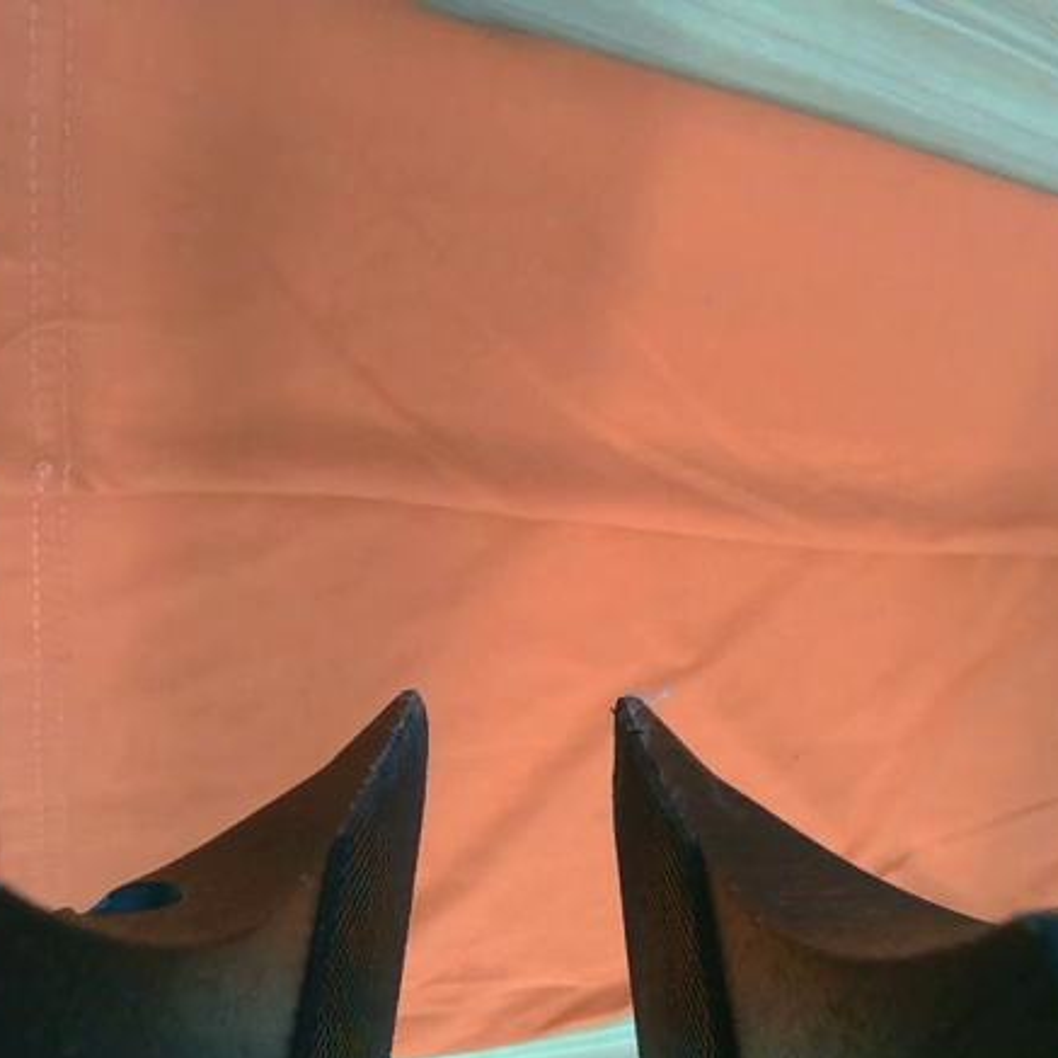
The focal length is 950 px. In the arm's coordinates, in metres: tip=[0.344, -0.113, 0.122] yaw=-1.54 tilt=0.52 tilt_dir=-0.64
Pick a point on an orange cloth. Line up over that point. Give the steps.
Orange cloth: pixel (526, 381)
Spot straight below the gripper: (375, 483)
Error right in the picture ≈ 0.041 m
Error up in the picture ≈ 0.024 m
Picture right, in the arm's axes = (cos(yaw), sin(yaw)) = (cos(-1.54), sin(-1.54)) = (0.031, -1.000)
Picture up, in the arm's axes = (-sin(yaw), cos(yaw)) = (1.000, 0.031)
Move = error right * picture right + error up * picture up = 0.041 * (0.031, -1.000) + 0.024 * (1.000, 0.031) = (0.025, -0.040) m
New position = tip + move = (0.344, -0.113) + (0.025, -0.040) = (0.369, -0.153) m
Distance to move = sqrt(0.025^2 + (-0.040)^2) = 0.047 m
Lined up before moving (within 0.02 m)? 0.047 >= 0.02, so no
